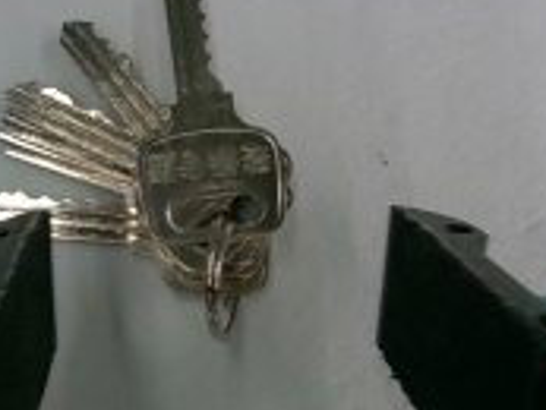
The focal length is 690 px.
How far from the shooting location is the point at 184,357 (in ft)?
0.392

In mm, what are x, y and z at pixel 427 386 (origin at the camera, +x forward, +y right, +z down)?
(87, 18, 22)

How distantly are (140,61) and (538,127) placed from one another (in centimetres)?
7.4

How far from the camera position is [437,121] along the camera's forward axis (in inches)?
5.29

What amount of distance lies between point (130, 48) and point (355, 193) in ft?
0.162

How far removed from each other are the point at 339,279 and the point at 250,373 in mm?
23

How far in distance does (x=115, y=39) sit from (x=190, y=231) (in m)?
0.041

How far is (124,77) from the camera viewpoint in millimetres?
122

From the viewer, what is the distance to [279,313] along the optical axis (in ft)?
0.406

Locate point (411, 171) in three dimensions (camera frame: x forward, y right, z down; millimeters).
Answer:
(132, 24, -6)

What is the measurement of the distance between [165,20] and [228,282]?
0.167 feet

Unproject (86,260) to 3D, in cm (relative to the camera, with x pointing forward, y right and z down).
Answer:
(12.0, -3.3, 1.0)

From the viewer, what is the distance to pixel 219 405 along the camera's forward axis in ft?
0.391

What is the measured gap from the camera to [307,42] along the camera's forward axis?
0.133 meters

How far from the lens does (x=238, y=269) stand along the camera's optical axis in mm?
118

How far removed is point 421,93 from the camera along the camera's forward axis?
0.443 feet

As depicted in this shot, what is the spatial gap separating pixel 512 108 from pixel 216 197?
0.060 meters

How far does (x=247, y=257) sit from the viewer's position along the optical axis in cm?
11.8
